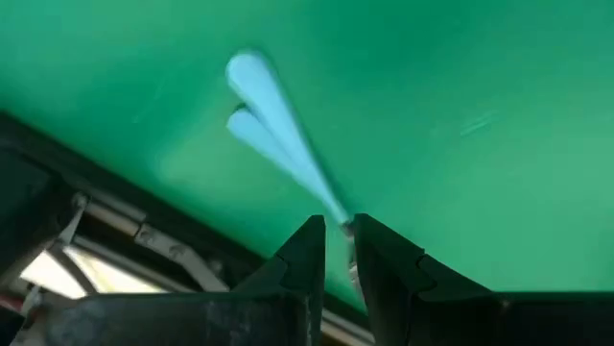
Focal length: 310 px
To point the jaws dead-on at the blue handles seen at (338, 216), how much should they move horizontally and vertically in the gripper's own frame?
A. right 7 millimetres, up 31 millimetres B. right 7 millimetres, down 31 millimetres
B. right 7 millimetres, down 31 millimetres
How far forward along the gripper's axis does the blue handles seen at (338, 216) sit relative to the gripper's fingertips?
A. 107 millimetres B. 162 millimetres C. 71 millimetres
C. 71 millimetres
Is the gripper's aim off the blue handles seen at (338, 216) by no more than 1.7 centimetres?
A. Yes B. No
B. No
